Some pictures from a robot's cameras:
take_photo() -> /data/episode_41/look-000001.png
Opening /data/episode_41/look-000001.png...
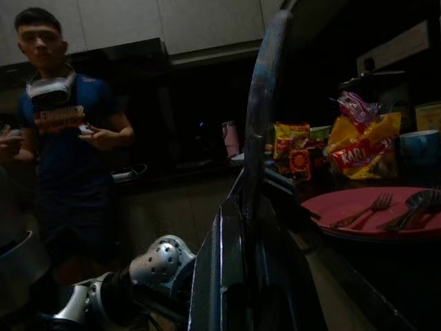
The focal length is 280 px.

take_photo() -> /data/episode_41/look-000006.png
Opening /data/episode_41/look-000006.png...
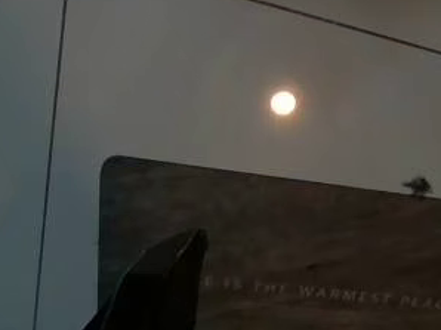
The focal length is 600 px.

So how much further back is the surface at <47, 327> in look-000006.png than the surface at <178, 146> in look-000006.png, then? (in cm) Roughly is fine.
From the viewpoint, the surface at <47, 327> in look-000006.png is farther than the surface at <178, 146> in look-000006.png by approximately 17 centimeters.
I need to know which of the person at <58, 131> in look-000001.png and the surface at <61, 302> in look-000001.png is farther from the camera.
Comparing the surface at <61, 302> in look-000001.png and the person at <58, 131> in look-000001.png, the more distant object is the person at <58, 131> in look-000001.png.
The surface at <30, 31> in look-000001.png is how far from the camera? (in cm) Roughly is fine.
The range from the camera to the surface at <30, 31> in look-000001.png is 107 centimeters.
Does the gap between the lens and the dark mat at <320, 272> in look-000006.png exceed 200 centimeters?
no
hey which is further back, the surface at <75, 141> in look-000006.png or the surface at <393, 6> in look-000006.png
Seen from the camera, of the surface at <75, 141> in look-000006.png and the surface at <393, 6> in look-000006.png the further one is the surface at <75, 141> in look-000006.png.
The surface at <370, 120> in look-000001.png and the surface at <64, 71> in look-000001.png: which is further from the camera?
Comparing how far the surface at <370, 120> in look-000001.png and the surface at <64, 71> in look-000001.png are from the camera, the farther is the surface at <64, 71> in look-000001.png.
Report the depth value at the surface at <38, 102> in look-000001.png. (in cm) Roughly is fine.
The depth of the surface at <38, 102> in look-000001.png is 115 centimeters.
